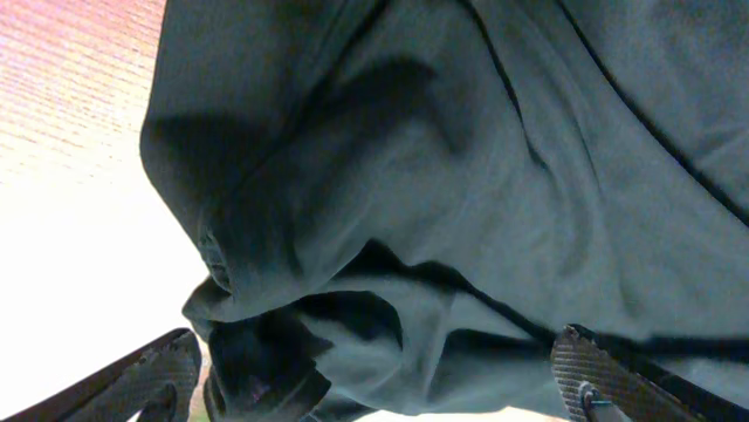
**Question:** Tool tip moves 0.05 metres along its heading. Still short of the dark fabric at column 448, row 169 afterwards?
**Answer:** Yes

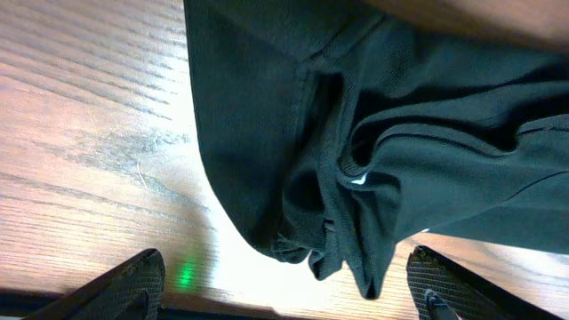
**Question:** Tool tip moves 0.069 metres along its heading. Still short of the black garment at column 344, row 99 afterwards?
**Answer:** Yes

